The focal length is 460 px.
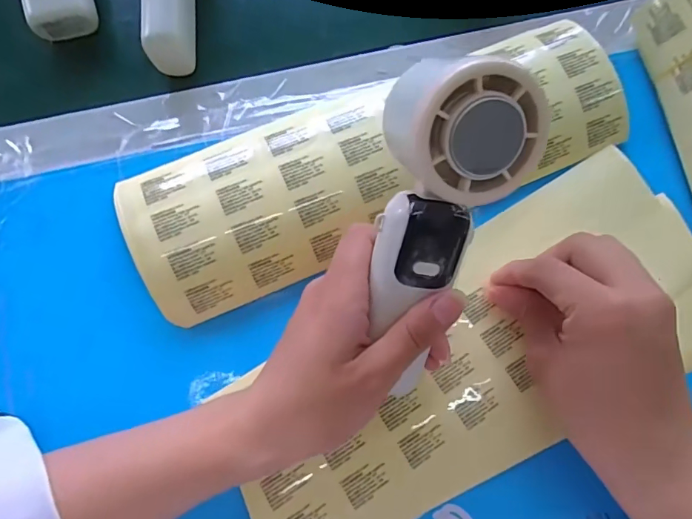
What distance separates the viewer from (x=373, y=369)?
20.6 cm

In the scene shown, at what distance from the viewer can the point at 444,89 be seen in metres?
0.166

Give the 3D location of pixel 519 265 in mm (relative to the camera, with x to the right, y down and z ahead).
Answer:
(95, 3, 250)

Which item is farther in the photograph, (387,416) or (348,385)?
(387,416)

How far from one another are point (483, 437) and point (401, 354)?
0.301 ft

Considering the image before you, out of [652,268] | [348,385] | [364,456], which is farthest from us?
[652,268]

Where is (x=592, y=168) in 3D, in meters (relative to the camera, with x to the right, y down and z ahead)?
(0.159, -0.059, 0.294)

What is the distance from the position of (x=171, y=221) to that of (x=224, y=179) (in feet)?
0.124

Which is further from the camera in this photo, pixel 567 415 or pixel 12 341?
pixel 12 341

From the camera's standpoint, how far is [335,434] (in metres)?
0.209

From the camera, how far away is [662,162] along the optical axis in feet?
0.996

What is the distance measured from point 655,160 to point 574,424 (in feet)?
0.642

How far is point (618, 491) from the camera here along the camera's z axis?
0.693 ft

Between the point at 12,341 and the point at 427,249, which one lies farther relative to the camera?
the point at 12,341

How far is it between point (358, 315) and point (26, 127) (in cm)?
26.0

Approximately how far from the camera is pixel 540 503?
0.847ft

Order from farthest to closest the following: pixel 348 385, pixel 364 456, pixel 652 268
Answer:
pixel 652 268
pixel 364 456
pixel 348 385

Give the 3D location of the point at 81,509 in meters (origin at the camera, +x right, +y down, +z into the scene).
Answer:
(-0.114, 0.108, 0.196)

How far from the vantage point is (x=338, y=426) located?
0.208 meters

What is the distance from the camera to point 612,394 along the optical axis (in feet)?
0.671

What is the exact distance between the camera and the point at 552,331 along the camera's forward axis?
0.236 meters

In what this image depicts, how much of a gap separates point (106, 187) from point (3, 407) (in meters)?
0.137

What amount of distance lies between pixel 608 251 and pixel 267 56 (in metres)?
0.258
